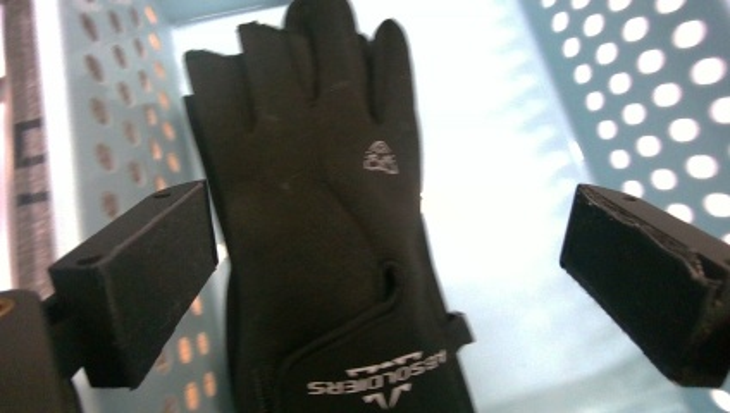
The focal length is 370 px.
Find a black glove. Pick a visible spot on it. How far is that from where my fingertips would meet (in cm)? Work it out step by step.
Where the fingertips would meet: pixel (399, 228), depth ≈ 11.2 cm
Black glove: pixel (345, 336), depth ≈ 12.8 cm
Ahead = object depth − fingertip depth = 12.8 − 11.2 = 1.6 cm
Right of the fingertips ≈ -1.7 cm
Down from the fingertips ≈ 3.8 cm
Distance = √(ahead² + right² + down²) = √(1.6² + (-1.7)² + 3.8²) = 4.5 cm
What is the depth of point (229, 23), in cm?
19.5
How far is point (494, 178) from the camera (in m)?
0.186
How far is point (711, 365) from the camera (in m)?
0.057
